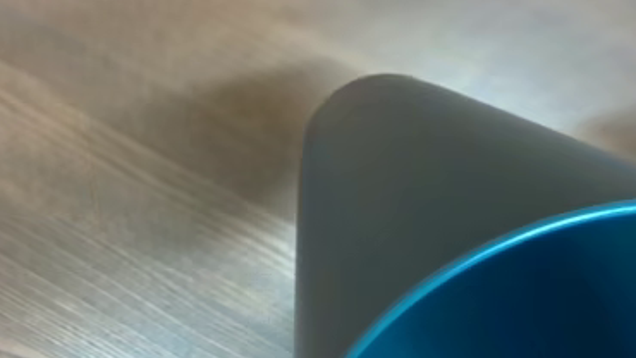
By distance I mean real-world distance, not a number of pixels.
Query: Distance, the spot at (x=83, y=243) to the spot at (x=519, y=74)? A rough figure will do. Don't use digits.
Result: thirteen inches
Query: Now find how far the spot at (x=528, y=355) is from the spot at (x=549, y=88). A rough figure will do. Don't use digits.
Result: eleven inches
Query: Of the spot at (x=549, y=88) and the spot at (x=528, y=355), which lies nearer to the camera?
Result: the spot at (x=528, y=355)
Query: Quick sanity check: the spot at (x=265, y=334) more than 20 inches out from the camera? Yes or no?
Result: no
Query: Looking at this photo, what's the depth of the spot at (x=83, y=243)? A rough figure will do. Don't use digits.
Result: fifteen inches
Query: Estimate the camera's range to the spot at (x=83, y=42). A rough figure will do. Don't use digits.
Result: fourteen inches
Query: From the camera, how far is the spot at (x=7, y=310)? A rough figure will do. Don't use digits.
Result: fifteen inches
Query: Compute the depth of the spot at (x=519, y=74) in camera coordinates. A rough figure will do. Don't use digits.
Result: fifteen inches
